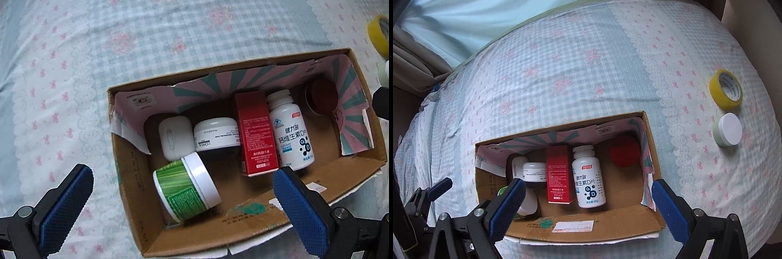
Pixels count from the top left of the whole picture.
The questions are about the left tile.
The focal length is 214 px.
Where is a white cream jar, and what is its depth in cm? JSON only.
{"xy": [216, 134], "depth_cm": 23.5}
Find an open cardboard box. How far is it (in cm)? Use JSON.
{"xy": [253, 227], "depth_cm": 17.4}
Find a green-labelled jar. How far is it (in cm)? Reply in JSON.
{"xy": [185, 192], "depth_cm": 20.2}
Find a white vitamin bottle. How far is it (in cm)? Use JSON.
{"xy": [289, 130], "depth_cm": 24.3}
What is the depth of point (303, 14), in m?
0.337
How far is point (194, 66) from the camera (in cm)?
31.2
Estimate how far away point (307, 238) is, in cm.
6.6
